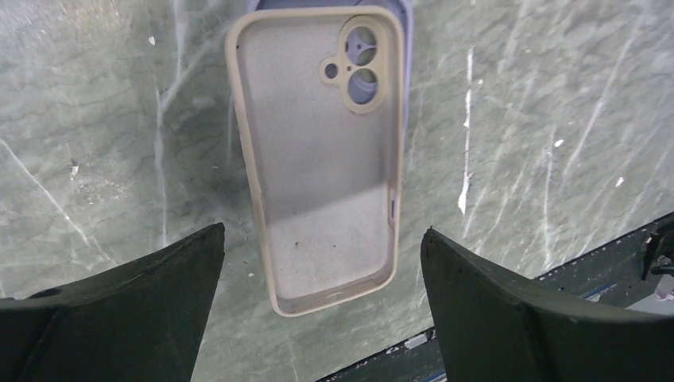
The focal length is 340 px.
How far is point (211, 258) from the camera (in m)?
0.13
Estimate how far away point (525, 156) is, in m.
0.24
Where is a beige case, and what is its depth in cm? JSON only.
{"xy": [321, 141], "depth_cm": 17.1}
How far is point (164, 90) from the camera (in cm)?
14.2
